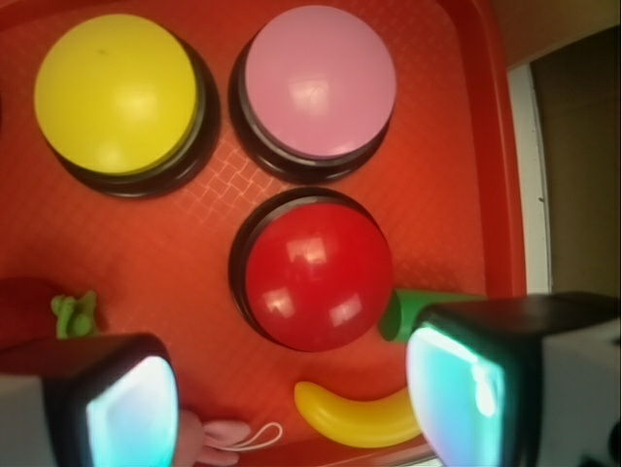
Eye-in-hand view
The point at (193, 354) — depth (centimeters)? Looks like 17.0 cm.
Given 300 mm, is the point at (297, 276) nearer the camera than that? Yes.
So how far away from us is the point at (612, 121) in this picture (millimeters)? The point at (612, 121) sits about 155 mm away.
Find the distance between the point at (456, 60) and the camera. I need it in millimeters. That's 181 mm.
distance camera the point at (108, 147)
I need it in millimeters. That's 128 mm.
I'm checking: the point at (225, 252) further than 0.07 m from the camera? Yes.
